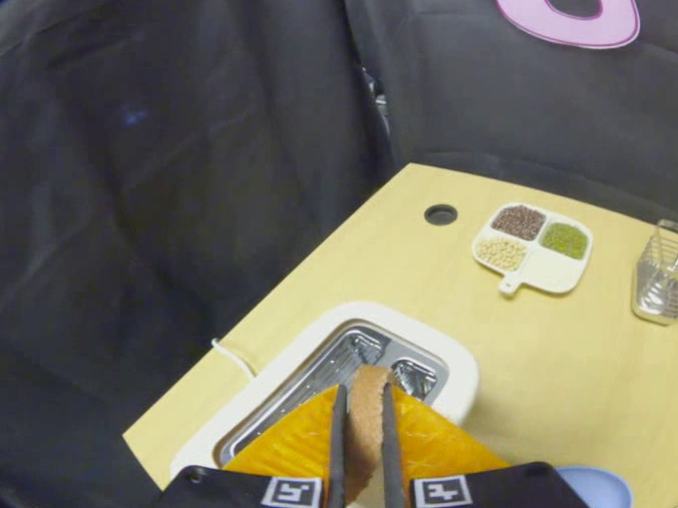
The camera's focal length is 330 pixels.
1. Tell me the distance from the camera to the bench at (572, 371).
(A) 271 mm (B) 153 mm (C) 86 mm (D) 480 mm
A
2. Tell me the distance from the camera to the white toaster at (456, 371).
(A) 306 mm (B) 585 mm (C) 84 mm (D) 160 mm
D
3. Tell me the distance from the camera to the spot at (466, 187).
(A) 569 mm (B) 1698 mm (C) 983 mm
A
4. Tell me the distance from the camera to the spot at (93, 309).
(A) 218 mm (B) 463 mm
B
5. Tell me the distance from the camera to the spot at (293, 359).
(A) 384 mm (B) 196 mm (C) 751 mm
B
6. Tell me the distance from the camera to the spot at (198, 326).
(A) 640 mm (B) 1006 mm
A
